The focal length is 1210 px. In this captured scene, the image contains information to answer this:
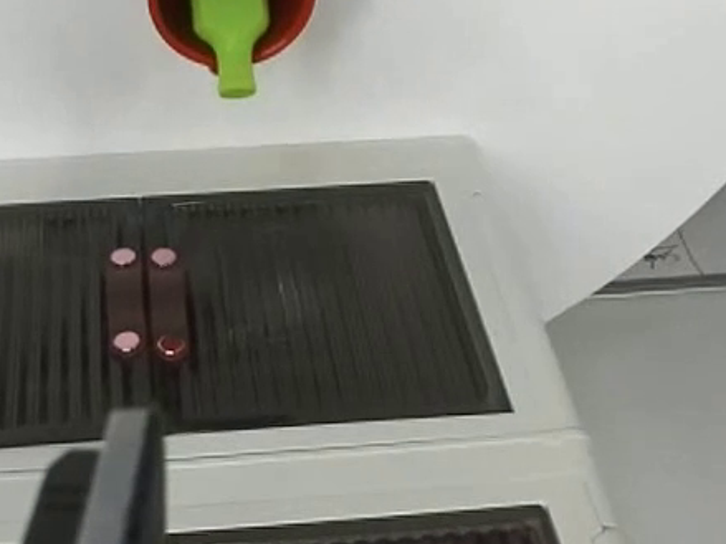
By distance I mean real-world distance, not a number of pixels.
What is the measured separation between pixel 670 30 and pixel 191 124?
1.021ft

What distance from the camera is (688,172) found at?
88.4 centimetres

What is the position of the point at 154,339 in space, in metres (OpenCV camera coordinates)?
(-0.120, 0.039, 0.689)

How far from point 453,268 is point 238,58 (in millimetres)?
204

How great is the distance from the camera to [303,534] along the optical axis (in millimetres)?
606

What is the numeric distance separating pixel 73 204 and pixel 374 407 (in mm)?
249

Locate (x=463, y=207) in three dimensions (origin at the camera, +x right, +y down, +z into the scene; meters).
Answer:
(0.065, -0.042, 0.806)

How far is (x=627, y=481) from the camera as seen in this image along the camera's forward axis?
1.082 metres

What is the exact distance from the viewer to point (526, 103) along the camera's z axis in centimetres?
82.1

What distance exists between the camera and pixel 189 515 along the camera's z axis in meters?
0.607

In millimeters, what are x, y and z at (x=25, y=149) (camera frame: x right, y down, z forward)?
(-222, -80, 785)

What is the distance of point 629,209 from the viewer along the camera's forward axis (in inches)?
35.50

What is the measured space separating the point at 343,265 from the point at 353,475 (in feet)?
0.543

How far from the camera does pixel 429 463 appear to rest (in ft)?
2.114

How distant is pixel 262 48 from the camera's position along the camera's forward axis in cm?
67.0

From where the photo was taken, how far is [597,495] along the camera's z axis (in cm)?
63.8

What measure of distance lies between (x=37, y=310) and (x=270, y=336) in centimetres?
13.9

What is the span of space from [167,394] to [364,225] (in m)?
0.188
